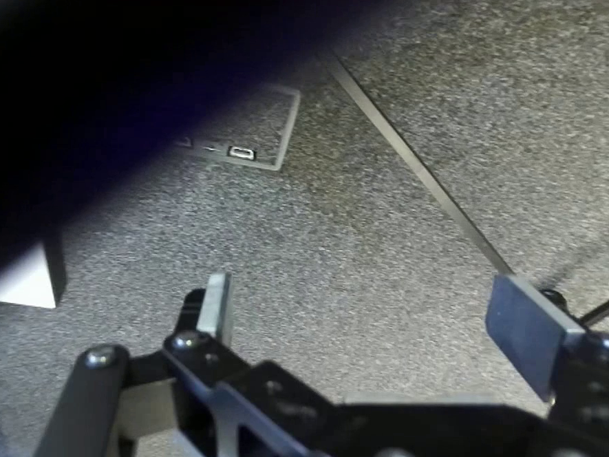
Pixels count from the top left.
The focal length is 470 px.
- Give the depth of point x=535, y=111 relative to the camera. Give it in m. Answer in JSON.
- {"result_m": 1.085}
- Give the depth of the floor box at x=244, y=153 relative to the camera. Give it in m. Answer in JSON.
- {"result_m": 1.103}
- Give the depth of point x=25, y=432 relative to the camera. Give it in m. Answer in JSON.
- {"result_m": 1.987}
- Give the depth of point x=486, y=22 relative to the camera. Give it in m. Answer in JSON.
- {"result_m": 0.944}
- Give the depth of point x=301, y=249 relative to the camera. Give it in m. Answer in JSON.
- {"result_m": 1.323}
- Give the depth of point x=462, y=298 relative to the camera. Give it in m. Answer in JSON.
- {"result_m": 1.505}
